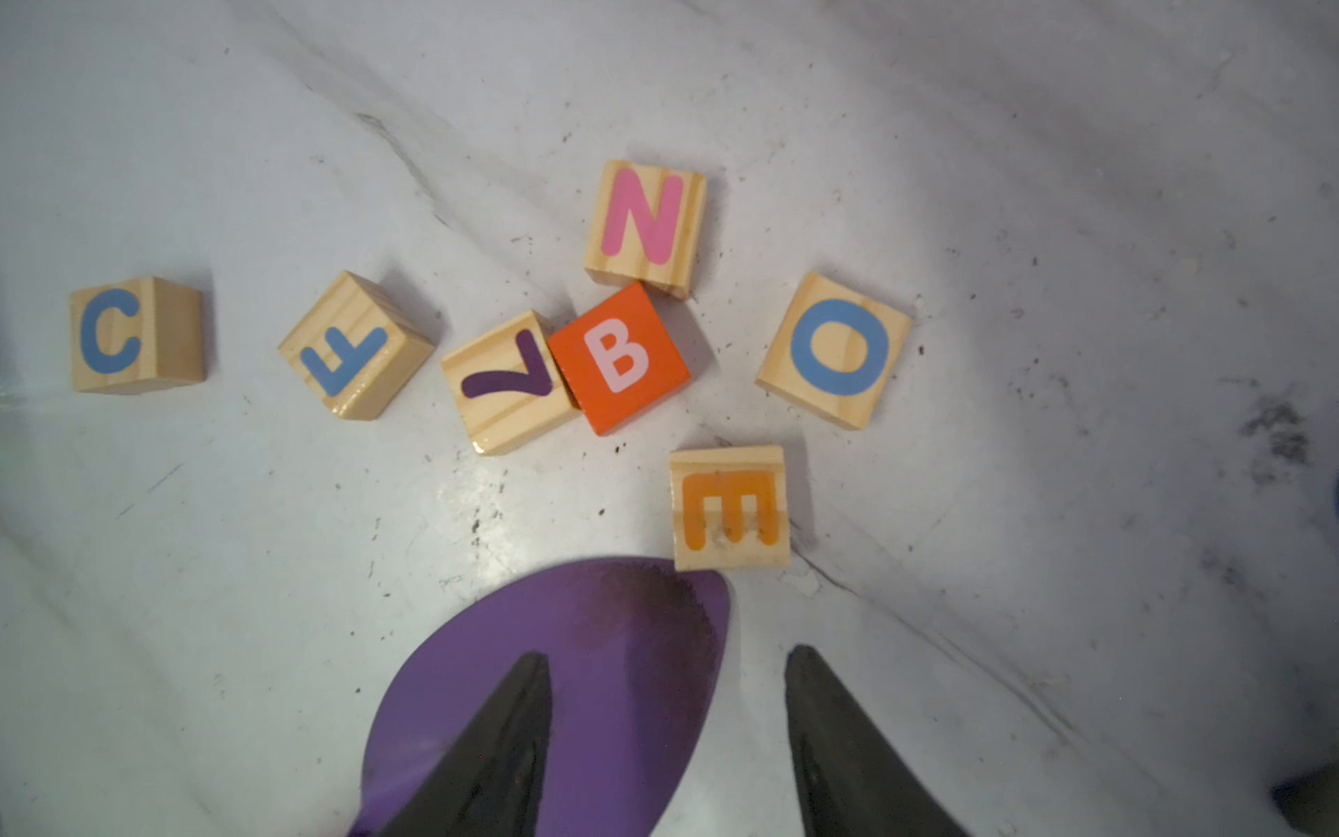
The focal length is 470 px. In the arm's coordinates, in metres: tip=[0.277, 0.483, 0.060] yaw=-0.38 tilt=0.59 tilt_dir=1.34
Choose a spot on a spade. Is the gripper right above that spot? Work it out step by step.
Spade: pixel (616, 616)
Where the gripper would land: (674, 632)
Offset right in the picture: about -0.015 m
Offset up in the picture: about 0.003 m
Picture right, in the arm's axes = (cos(yaw), sin(yaw)) = (cos(-0.38), sin(-0.38)) = (0.929, -0.371)
Picture up, in the arm's axes = (-sin(yaw), cos(yaw)) = (0.371, 0.929)
Move = offset right * picture right + offset up * picture up = -0.015 * (0.929, -0.371) + 0.003 * (0.371, 0.929) = (-0.013, 0.008) m
Target = tip + move = (0.277, 0.483) + (-0.013, 0.008) = (0.264, 0.491) m
Length of the move = sqrt((-0.013)^2 + 0.008^2) = 0.015 m
Lined up (within 0.02 m)? 0.015 < 0.02, so yes
